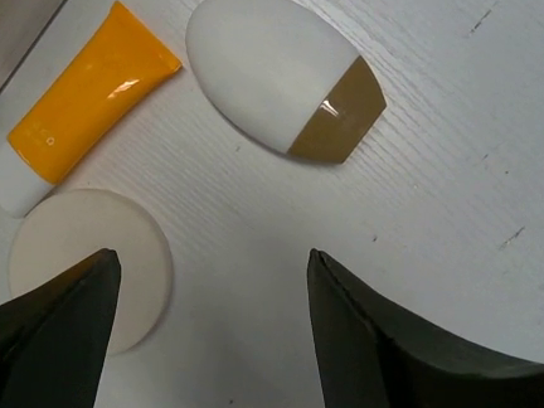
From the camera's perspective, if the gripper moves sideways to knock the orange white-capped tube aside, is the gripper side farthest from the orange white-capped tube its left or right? right
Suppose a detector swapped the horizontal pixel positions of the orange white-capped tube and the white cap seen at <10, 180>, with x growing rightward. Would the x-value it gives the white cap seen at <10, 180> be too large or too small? too large
